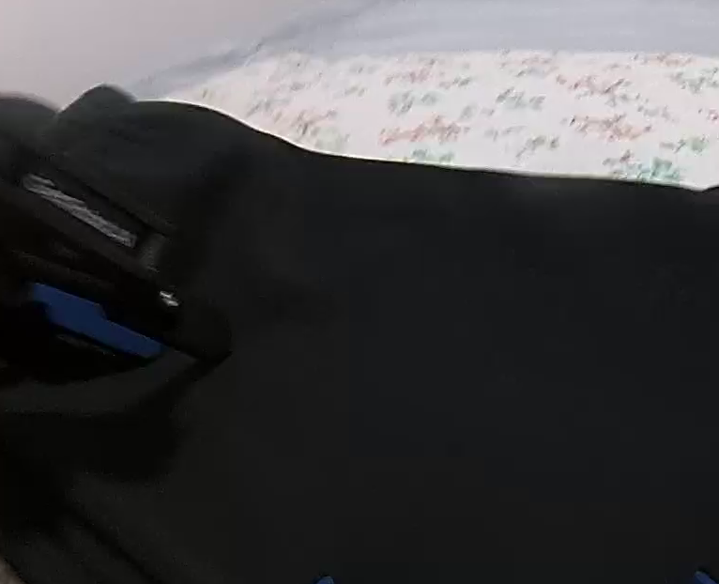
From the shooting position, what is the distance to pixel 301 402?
0.180 metres

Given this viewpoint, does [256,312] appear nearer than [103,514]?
No

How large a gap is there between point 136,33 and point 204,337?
1.436 m

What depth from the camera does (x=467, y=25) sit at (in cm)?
69.5

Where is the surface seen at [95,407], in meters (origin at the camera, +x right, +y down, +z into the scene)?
(-0.078, 0.030, 0.196)

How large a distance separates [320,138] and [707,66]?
28.1cm

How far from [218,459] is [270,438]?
0.052ft

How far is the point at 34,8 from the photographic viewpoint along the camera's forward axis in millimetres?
1221

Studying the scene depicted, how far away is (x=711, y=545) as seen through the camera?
11.7cm

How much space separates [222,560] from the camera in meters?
0.141

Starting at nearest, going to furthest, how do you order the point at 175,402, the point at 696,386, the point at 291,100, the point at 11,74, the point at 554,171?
1. the point at 696,386
2. the point at 175,402
3. the point at 554,171
4. the point at 291,100
5. the point at 11,74

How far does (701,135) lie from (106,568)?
328mm

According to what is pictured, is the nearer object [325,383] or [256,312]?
[325,383]

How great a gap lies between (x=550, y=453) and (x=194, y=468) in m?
0.091

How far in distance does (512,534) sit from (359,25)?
0.775 meters

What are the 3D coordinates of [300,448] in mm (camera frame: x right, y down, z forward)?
(-14, 36, 165)

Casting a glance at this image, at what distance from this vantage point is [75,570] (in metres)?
0.160

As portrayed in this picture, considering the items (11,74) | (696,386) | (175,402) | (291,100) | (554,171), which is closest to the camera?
(696,386)

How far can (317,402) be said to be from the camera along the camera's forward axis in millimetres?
177

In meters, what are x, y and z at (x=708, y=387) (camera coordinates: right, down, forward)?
(0.081, 0.021, 0.151)

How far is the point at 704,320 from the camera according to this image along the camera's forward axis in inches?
6.66

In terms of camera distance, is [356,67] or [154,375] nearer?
[154,375]

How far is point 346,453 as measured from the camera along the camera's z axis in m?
0.159
